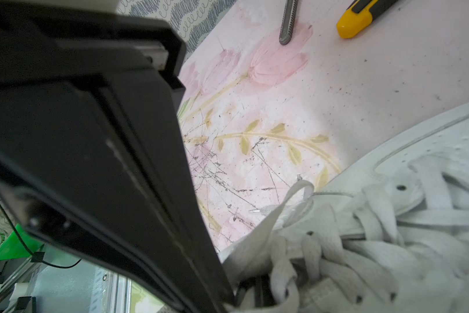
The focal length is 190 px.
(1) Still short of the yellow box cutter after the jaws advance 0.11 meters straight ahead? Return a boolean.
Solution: true
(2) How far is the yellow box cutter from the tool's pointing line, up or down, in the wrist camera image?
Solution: About 0.136 meters up.
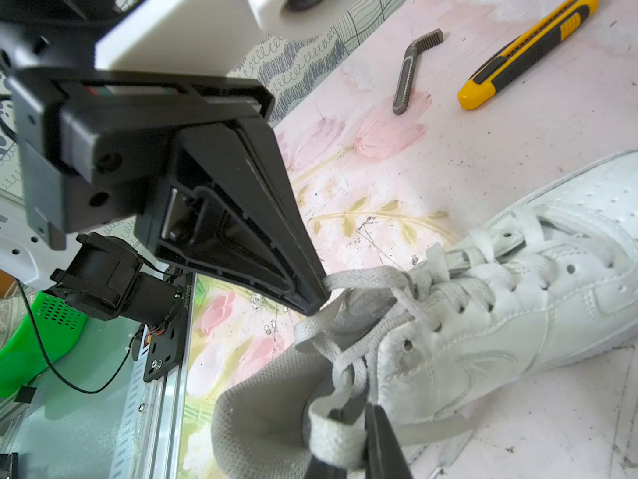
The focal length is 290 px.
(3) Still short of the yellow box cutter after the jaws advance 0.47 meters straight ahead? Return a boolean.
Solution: false
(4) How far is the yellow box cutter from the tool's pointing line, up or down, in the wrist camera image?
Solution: About 0.127 meters up.
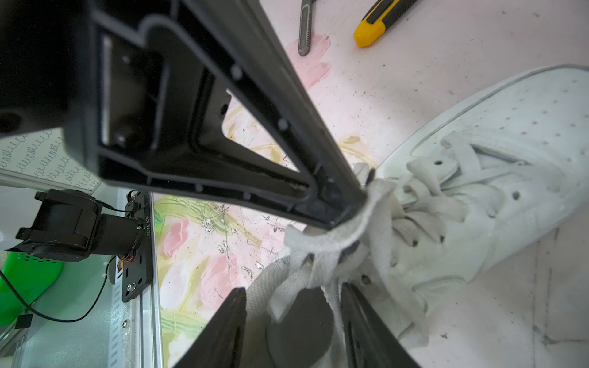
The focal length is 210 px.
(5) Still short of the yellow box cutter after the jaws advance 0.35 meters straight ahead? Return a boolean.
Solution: false
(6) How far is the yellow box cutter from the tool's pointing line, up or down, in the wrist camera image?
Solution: About 0.132 meters up.
